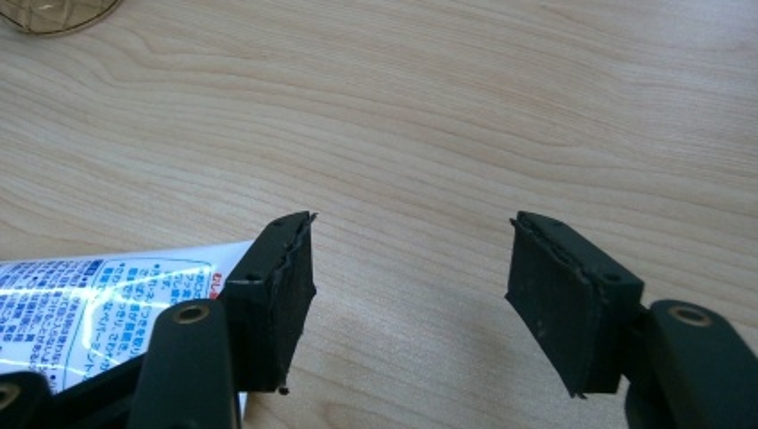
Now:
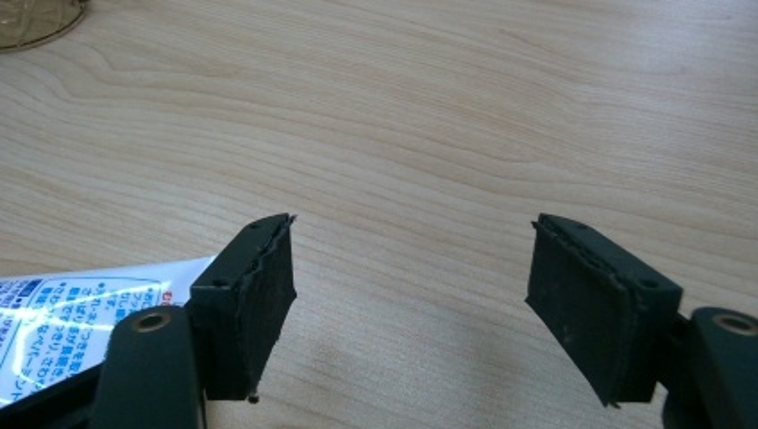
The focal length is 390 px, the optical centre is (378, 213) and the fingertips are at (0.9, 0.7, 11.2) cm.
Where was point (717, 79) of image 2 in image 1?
out of view
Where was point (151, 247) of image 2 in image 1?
[197, 229]
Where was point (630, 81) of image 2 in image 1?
[683, 59]
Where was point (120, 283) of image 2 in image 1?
[173, 264]
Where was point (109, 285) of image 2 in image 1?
[164, 266]
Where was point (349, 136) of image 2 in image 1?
[387, 119]
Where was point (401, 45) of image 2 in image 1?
[439, 24]
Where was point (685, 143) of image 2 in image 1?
[742, 126]
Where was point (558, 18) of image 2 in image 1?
out of view
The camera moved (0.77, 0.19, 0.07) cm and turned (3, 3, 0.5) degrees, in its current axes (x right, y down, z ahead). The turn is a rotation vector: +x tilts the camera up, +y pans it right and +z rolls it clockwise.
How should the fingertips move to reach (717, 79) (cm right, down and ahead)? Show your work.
In image 1: out of view, so can't triangulate
Depth by eye ≈ 19.4 cm
Right of the camera ≈ 17.1 cm
Down from the camera ≈ -6.8 cm
Offset = (right, down, depth) - fingertips = (17.1, -6.8, 19.4) - (0.9, 0.7, 11.2) = (16.2, -7.5, 8.2) cm
Is that point where the fingertips would close? no
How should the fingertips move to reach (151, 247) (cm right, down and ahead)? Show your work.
In image 1: (197, 229)
Lens distortion: small
Without the rotation = (197, 229) rotated by (-3, -3, -0.5) degrees = (171, 252)
Disparity in x = 171 - 151 = 20 px
Pixels from centre = 171 - 378 = -207 px
Depth = (focal length · move right - pixels from centre · move ahead) / disparity = (390 · 0.77 - (-207) · 0.07) / 20 = (300.3 - (-14.49)) / 20 = 314.79 / 20 = 15.7 cm
Right of the camera = (x - centre x) · depth / focal length = (151 - 378) · 15.7 / 390 = -9.1 cm
Down from the camera = (y - centre y) · depth / focal length = (247 - 213) · 15.7 / 390 = 1.4 cm
Offset = (right, down, depth) - fingertips = (-9.1, 1.4, 15.7) - (0.9, 0.7, 11.2) = (-10.0, 0.7, 4.5) cm
Is that point where the fingertips would close? no
